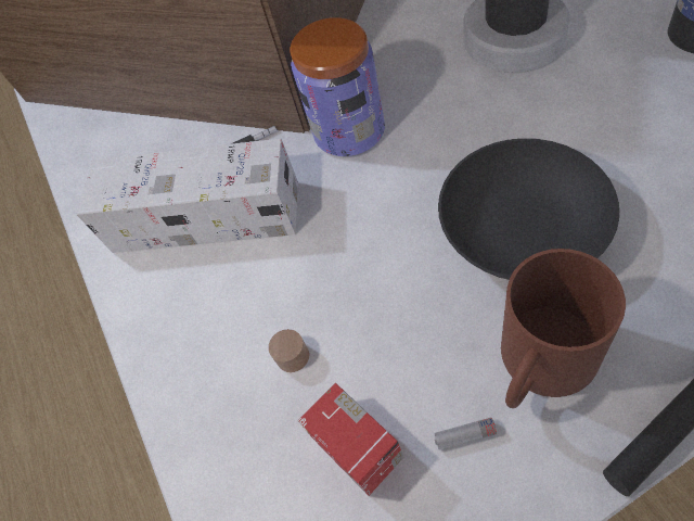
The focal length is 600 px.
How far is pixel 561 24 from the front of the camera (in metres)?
0.691

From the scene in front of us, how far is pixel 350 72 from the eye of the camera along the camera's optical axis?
588 mm

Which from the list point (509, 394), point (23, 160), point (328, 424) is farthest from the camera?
point (23, 160)

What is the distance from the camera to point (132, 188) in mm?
615

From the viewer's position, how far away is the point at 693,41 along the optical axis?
668 millimetres

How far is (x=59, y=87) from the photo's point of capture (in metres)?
0.783

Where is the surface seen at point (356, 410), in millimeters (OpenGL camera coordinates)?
(7, -119, -474)

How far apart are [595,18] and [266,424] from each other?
2.048 feet

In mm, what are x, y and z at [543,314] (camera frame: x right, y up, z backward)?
(180, -49, -539)

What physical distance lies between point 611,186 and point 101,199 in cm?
49.8

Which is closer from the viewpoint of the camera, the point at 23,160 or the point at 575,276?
the point at 575,276

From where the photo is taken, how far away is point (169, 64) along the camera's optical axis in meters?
0.683

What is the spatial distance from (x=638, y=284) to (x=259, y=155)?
0.386 meters

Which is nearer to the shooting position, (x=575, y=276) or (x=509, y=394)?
(x=509, y=394)

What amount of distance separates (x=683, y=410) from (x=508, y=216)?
24.1 cm

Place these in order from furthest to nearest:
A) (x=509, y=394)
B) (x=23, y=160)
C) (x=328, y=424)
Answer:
(x=23, y=160) > (x=328, y=424) > (x=509, y=394)

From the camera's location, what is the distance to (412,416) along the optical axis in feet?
1.692

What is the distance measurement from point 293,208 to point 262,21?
0.612ft

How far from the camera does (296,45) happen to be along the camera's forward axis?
603 millimetres

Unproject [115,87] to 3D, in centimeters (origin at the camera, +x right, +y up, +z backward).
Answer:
(-28.0, 21.0, -74.8)

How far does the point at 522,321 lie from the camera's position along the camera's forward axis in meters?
0.539

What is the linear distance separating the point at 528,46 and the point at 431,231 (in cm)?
26.0
